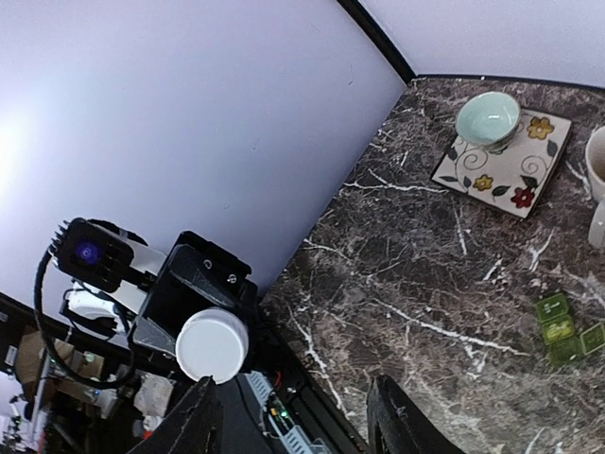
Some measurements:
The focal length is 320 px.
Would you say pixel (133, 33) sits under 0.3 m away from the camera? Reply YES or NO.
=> NO
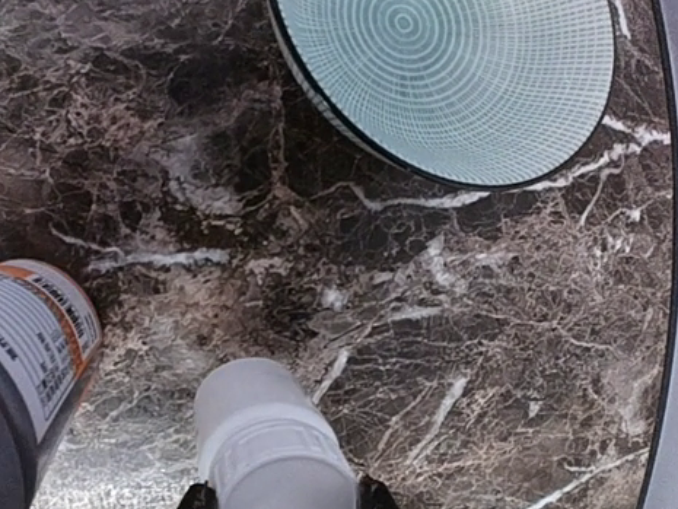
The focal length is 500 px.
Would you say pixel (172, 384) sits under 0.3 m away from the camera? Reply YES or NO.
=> YES
